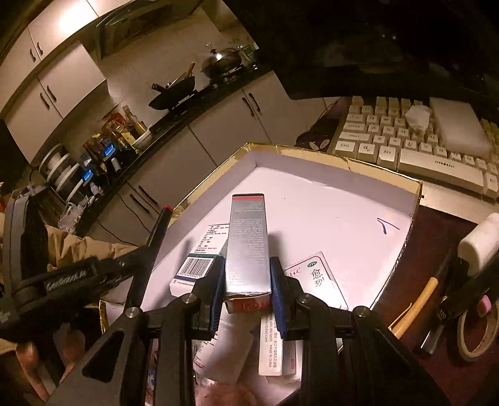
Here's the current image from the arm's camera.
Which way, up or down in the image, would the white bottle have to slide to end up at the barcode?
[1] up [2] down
1
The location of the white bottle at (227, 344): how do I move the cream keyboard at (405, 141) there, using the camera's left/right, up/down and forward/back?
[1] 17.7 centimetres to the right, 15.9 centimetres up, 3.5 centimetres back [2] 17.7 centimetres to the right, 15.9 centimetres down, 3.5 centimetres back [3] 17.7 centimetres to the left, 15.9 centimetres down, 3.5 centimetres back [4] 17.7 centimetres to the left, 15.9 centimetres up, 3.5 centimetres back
3
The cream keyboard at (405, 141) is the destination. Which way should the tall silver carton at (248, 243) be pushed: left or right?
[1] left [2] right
2
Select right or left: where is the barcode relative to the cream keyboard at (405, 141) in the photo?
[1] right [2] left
2
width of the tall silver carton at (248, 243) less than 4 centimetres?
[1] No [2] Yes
2
